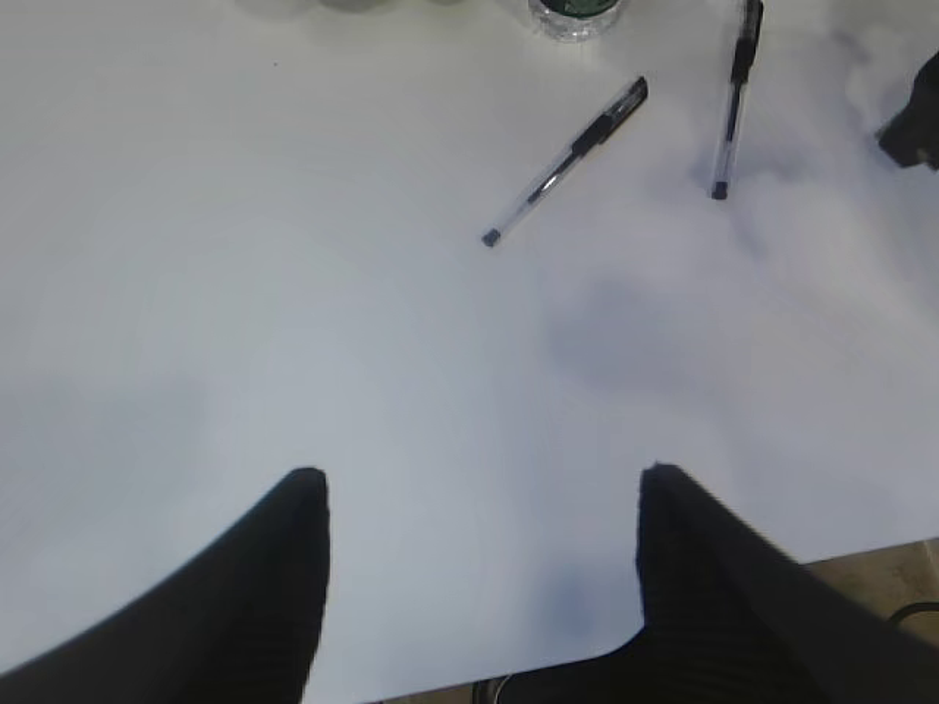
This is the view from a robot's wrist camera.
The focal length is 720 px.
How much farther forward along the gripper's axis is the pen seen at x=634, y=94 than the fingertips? 0.380 m
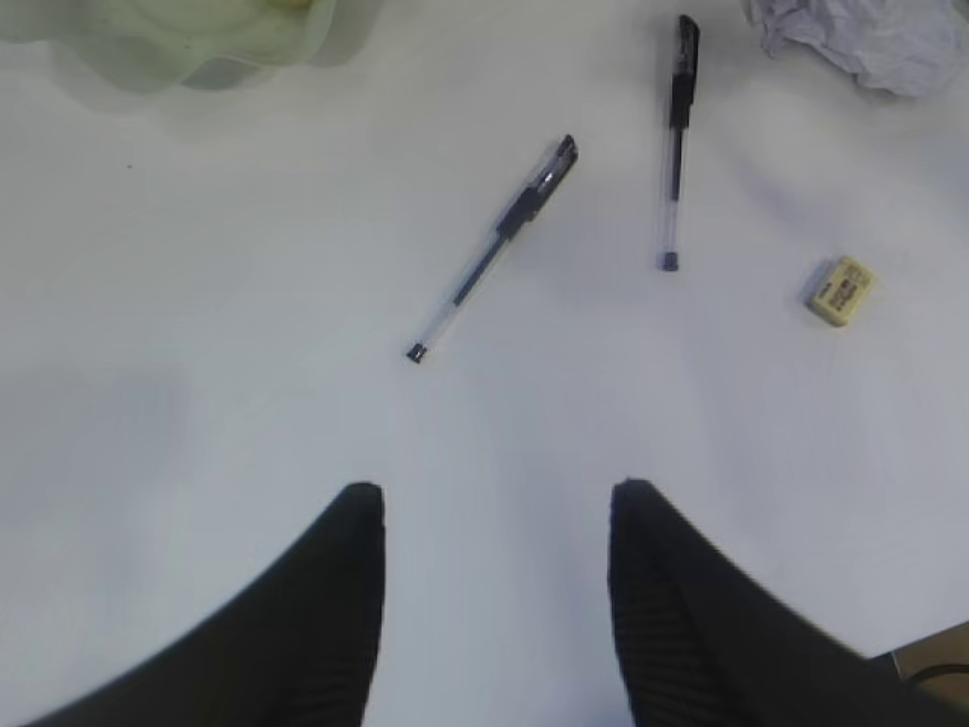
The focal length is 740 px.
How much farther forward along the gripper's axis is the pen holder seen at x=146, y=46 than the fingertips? 0.331 m
